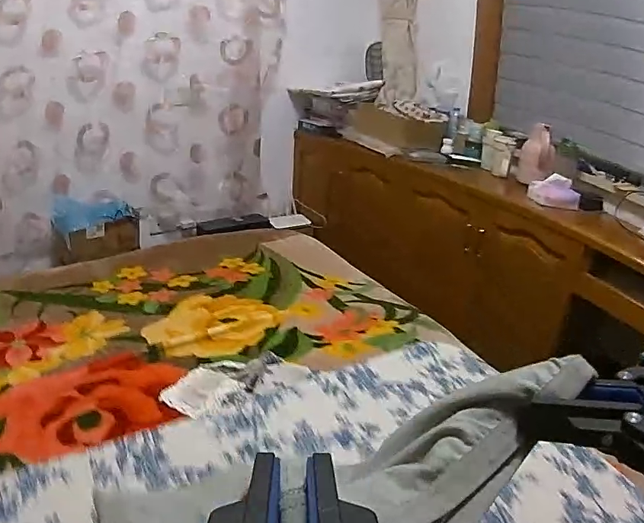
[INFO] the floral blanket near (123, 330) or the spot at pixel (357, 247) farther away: the spot at pixel (357, 247)
